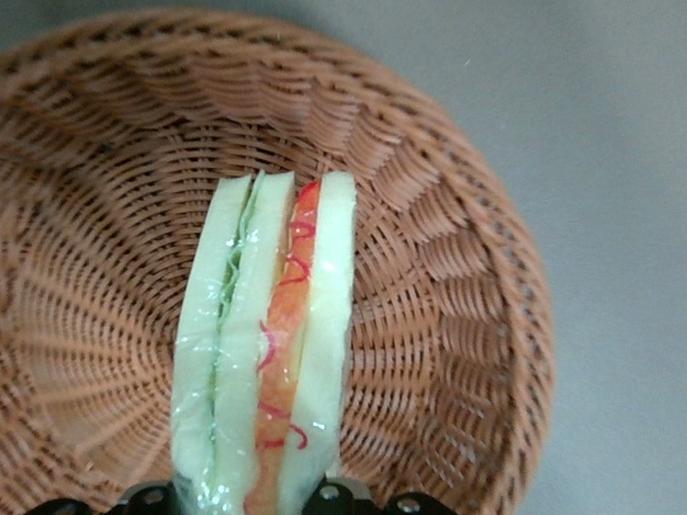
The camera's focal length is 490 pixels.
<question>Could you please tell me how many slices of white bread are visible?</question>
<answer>There are three slices of white bread.</answer>
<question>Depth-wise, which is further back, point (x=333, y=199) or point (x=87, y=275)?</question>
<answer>point (x=87, y=275)</answer>
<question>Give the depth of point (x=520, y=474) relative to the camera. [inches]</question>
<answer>8.1</answer>
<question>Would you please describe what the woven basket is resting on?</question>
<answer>The woven basket is on a plain grey surface.</answer>
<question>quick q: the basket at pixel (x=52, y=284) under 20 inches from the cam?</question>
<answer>yes</answer>
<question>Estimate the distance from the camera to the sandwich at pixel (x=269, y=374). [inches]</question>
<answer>5.0</answer>
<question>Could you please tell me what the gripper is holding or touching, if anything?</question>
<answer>A wrapped sandwich</answer>
